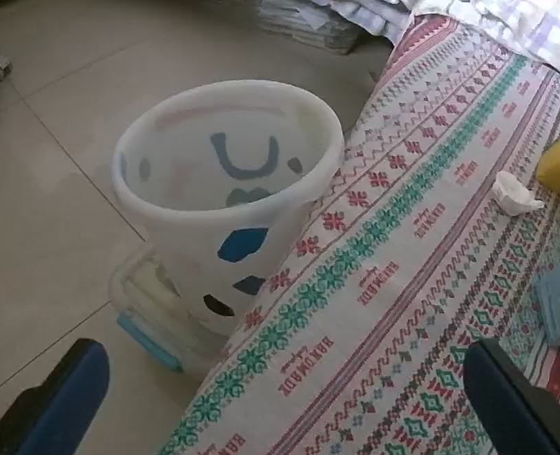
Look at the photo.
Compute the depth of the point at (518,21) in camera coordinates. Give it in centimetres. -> 41.8 centimetres.
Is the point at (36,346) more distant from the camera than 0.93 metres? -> No.
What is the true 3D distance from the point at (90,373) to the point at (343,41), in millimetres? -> 1045 millimetres.
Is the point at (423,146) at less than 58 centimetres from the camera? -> Yes.
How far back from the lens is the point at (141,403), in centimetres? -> 47.4 centimetres.
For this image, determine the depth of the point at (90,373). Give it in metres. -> 0.092 metres.
